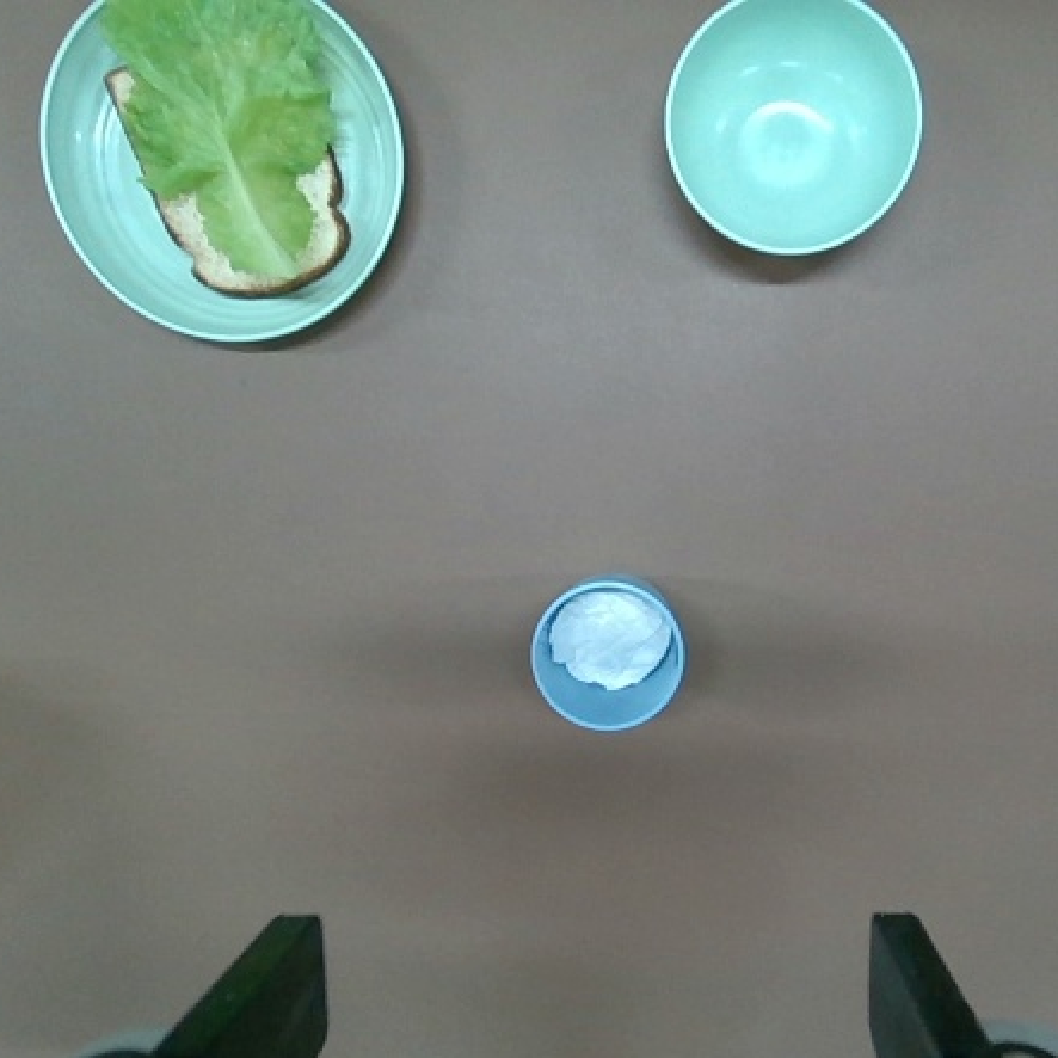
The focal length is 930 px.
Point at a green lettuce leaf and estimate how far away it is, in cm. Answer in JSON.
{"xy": [230, 118], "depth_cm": 49.2}
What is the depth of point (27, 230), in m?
0.53
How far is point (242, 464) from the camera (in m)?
0.56
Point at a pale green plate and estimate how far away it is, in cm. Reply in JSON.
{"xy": [108, 216], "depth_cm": 52.2}
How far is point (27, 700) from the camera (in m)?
0.58
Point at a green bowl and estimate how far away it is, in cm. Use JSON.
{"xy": [791, 118], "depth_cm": 52.0}
